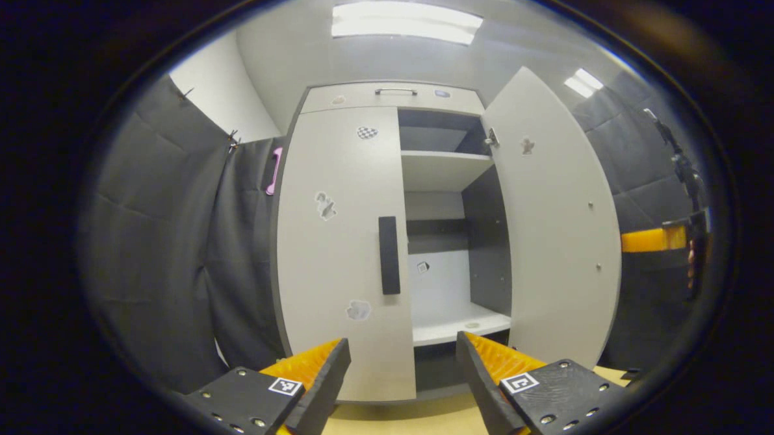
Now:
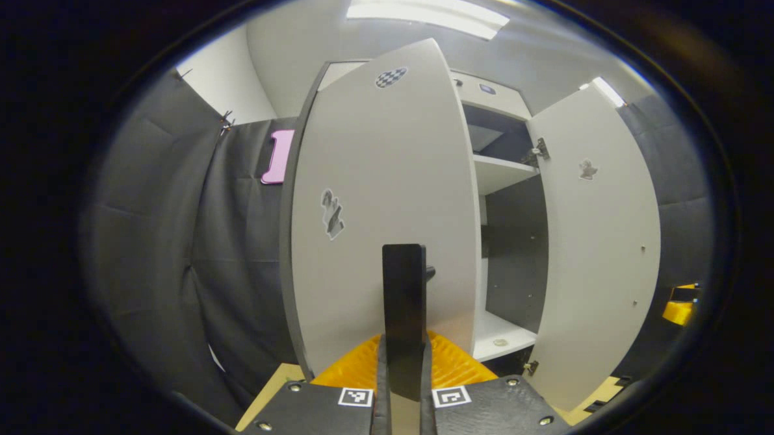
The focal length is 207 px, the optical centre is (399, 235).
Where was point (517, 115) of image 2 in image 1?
[471, 112]
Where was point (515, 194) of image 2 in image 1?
[480, 185]
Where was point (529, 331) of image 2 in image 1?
[505, 315]
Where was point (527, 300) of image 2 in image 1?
[501, 284]
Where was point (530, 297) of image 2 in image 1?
[502, 280]
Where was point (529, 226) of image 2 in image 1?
[493, 211]
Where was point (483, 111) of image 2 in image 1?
[438, 113]
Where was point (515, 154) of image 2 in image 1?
[477, 148]
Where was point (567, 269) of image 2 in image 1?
[526, 245]
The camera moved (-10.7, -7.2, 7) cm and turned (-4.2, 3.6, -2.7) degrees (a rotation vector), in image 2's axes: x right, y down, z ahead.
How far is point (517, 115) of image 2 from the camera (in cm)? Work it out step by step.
Same point in image 1: (471, 112)
Lens distortion: too large to triangulate
Depth ≈ 37.9 cm
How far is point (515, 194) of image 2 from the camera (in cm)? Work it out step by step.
Same point in image 1: (480, 185)
Lens distortion: too large to triangulate
Depth ≈ 50.7 cm
